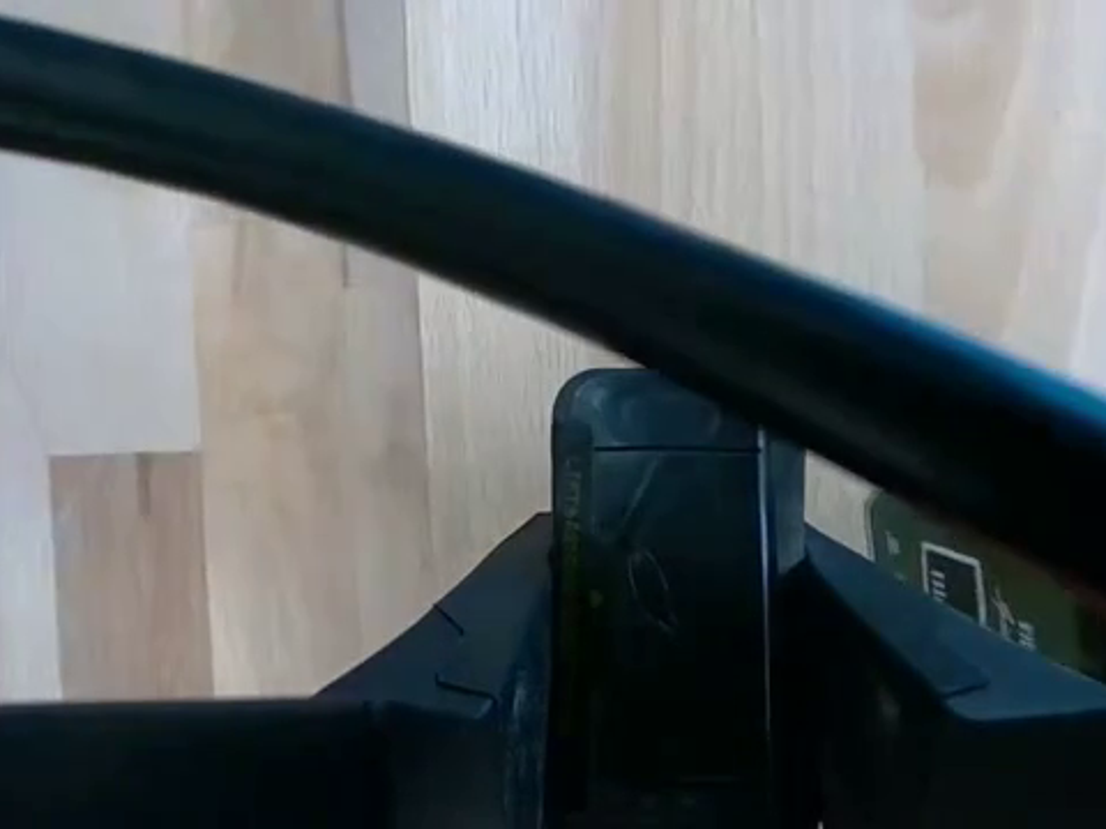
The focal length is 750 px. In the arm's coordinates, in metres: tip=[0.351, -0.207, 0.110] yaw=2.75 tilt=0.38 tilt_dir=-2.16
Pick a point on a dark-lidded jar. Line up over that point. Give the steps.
Dark-lidded jar: pixel (660, 574)
Going straight down, the gripper lands at: (673, 544)
Offset right in the picture: about -0.005 m
Offset up in the picture: about 0.000 m
Picture right, in the arm's axes = (cos(yaw), sin(yaw)) = (cos(2.75), sin(2.75)) = (-0.924, 0.382)
Picture up, in the arm's axes = (-sin(yaw), cos(yaw)) = (-0.382, -0.924)
Move = offset right * picture right + offset up * picture up = -0.005 * (-0.924, 0.382) + 0.000 * (-0.382, -0.924) = (0.005, -0.002) m
Goal = tip + move = (0.351, -0.207) + (0.005, -0.002) = (0.356, -0.209) m
Distance to move = sqrt(0.005^2 + (-0.002)^2) = 0.005 m
Lined up before moving (within 0.02 m)? 0.005 < 0.02, so yes
